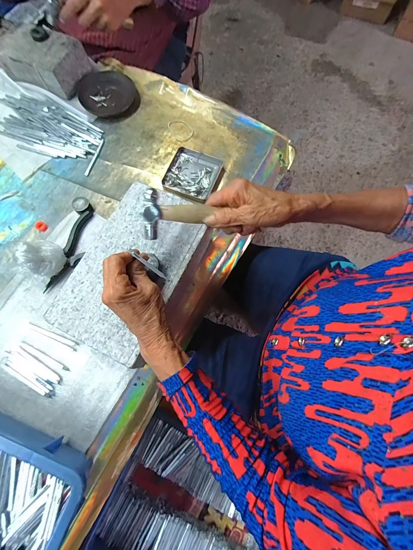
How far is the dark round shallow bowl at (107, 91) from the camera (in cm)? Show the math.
Edges: (76, 95), (138, 95)
Actual size ≈ 13.5 cm
Size in pixels = 138 - 76 = 62 px
Focal length ≈ 240 px
Distance = focal length * actual size / size in pixels = 240 * 13.5 / 62 = 52.3 cm
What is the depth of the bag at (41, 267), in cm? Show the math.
Edges: (18, 244), (60, 273)
Actual size ≈ 8.2 cm
Size in pixels = sqrt((60 - 18)^2 + (273 - 244)^2) = 51 px
Distance = focal length * actual size / size in pixels = 240 * 8.2 / 51 = 38.6 cm
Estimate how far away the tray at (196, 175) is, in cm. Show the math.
Edges: (169, 165), (216, 184)
Actual size ≈ 9.9 cm
Size in pixels = sqrt((216 - 169)^2 + (184 - 165)^2) = 51 px
Distance = focal length * actual size / size in pixels = 240 * 9.9 / 51 = 46.6 cm
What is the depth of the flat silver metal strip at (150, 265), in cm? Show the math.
Edges: (129, 250), (166, 280)
Actual size ≈ 5.6 cm
Size in pixels = sqrt((166 - 129)^2 + (280 - 250)^2) = 48 px
Distance = focal length * actual size / size in pixels = 240 * 5.6 / 48 = 28.0 cm
